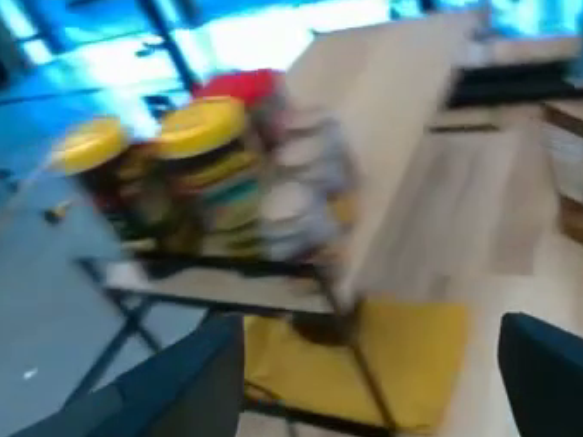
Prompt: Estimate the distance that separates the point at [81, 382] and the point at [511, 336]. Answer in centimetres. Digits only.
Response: 186.0

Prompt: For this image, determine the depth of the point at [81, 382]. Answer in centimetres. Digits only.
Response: 174.9

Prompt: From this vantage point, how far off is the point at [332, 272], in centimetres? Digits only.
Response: 32.1

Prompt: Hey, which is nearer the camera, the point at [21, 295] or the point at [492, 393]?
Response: point at [492, 393]

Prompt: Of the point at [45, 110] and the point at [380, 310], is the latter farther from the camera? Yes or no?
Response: no

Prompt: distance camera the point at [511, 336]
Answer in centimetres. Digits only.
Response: 9.7

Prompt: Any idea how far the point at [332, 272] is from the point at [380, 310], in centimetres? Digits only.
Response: 18.0

